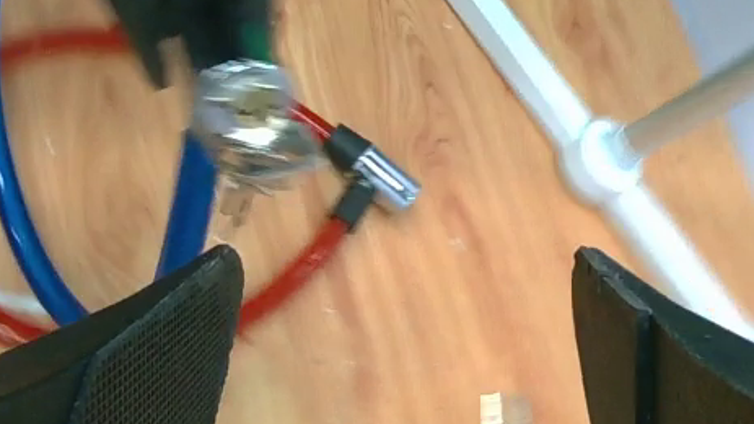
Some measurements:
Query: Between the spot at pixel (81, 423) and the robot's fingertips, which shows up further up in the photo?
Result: the robot's fingertips
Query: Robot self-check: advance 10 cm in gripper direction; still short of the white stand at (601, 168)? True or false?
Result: true
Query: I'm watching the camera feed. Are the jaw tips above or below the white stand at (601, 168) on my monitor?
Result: below
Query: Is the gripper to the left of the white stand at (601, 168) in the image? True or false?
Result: true
